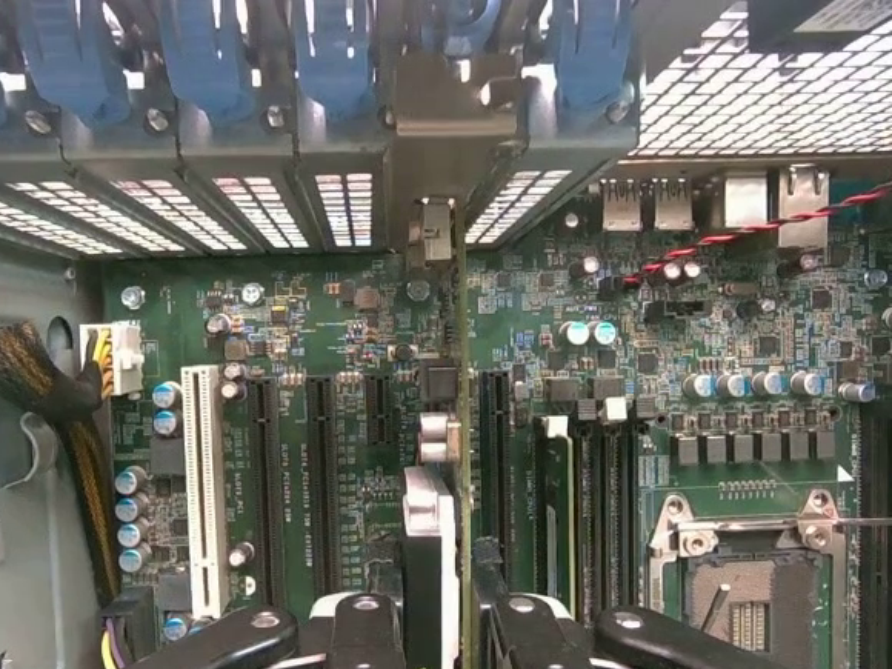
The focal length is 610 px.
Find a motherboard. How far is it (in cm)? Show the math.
Pixel: (665, 423)
Edges: (111, 411), (862, 452)
Size in pixels = sqrt((862 - 111)**2 + (452 - 411)**2) = 752 px
True size ~ 27.8 cm
Depth = focal length * true size / size in pixels = 610 * 27.8 / 752 = 22.6 cm
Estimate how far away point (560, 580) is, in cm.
21.8
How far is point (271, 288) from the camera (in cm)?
21.5
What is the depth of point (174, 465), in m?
0.210
